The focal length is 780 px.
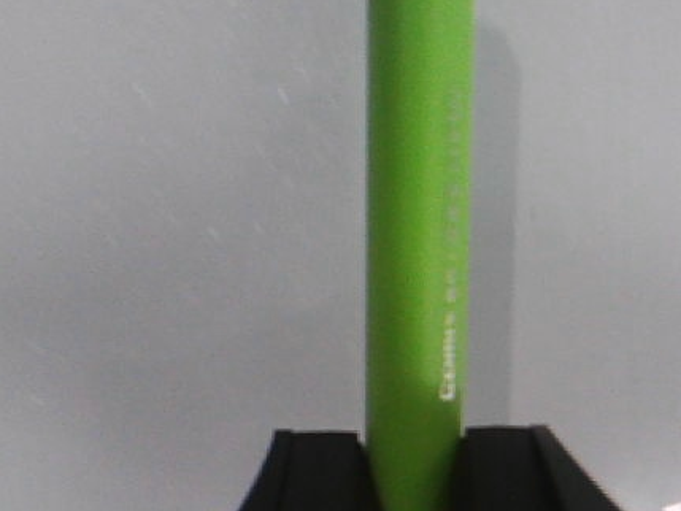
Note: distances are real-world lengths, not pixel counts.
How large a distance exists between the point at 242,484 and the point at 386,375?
0.06 meters

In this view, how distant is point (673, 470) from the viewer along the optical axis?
5.27 inches

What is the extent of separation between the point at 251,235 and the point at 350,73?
0.110ft

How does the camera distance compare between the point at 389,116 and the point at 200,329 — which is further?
the point at 200,329

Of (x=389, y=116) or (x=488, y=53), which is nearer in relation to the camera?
(x=389, y=116)

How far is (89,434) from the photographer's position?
5.96 inches

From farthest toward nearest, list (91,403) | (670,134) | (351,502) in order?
(91,403) → (670,134) → (351,502)

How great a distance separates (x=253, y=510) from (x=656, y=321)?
3.07 inches

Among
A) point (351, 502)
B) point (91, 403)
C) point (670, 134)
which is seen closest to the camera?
point (351, 502)

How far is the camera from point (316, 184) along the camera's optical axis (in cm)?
14.0

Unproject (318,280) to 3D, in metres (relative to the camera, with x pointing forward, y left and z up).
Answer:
(0.142, 0.004, -0.004)

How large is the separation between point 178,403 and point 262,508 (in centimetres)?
5.9

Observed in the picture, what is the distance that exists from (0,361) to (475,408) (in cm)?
9.0

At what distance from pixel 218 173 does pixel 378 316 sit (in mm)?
54

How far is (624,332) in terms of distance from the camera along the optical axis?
0.13m

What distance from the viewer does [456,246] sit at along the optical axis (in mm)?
100

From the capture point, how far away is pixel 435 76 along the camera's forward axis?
0.10 m

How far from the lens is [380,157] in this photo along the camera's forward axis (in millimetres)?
99

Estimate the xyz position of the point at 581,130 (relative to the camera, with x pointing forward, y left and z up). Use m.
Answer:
(0.132, -0.041, 0.021)

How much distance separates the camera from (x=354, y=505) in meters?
0.09

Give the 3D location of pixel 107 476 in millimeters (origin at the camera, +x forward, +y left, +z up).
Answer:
(151, 44, -42)

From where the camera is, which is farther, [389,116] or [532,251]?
[532,251]

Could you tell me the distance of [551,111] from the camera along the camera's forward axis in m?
0.13
